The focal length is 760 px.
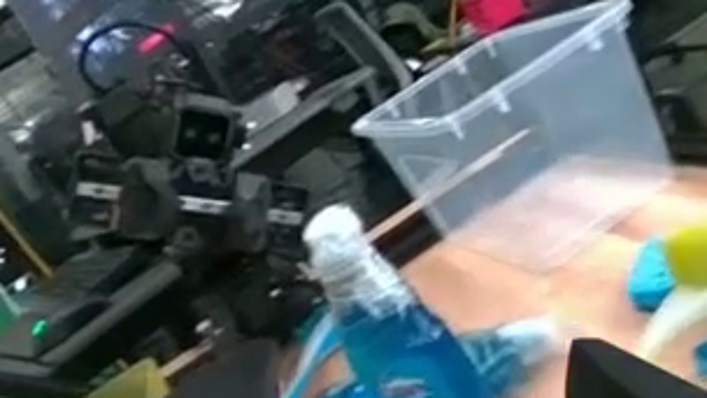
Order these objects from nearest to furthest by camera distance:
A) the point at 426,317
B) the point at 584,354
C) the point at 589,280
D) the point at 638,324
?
the point at 584,354 → the point at 426,317 → the point at 638,324 → the point at 589,280

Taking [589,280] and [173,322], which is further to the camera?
[173,322]

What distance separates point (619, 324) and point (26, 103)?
3224 millimetres

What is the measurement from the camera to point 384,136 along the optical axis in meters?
0.667

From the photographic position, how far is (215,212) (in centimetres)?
59.0

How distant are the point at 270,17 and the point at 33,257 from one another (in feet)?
4.923

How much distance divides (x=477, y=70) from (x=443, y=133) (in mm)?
253

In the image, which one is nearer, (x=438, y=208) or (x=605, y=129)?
(x=605, y=129)

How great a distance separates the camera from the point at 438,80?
78.4 cm

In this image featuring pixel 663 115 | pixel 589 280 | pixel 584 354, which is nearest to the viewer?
pixel 584 354

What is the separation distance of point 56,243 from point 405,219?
2.817m

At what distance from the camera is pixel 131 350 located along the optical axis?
103.6cm

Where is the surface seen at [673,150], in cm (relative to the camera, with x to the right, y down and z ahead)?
(26.6, -4.0, 62.7)

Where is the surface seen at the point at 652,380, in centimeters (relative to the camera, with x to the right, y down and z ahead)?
(3.5, 2.1, 8.7)

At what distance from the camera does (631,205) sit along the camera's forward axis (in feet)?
1.966

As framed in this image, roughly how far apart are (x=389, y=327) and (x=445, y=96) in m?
0.458

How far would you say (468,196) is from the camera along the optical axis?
0.617m

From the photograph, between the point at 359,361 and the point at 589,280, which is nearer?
the point at 359,361

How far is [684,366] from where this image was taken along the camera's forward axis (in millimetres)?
393

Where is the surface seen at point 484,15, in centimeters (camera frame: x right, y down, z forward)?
(45.9, -63.6, 266.2)

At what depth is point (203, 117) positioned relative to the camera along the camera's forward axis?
605 millimetres

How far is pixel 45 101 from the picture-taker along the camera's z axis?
327.5 cm

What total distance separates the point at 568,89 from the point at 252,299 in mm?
372
